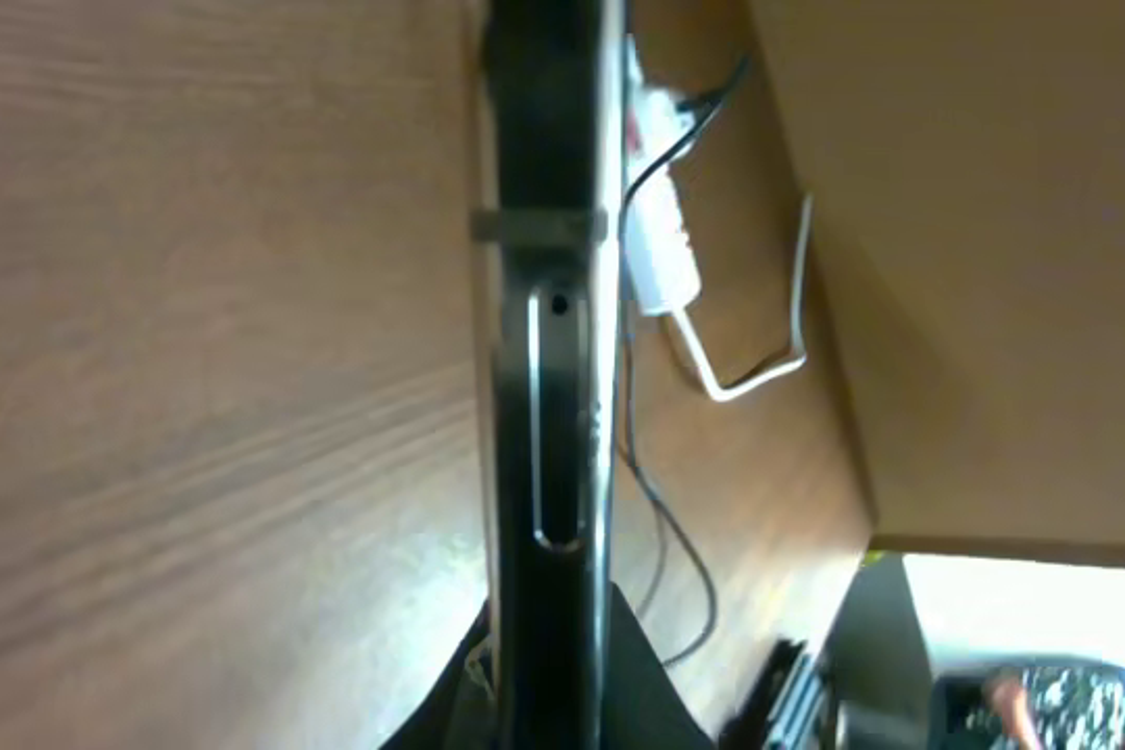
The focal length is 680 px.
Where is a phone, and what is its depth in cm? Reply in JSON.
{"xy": [559, 376], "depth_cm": 5.6}
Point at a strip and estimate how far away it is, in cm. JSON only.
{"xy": [657, 236], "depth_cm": 49.0}
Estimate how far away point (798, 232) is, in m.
0.799
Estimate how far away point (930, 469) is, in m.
0.815
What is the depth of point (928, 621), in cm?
229.2
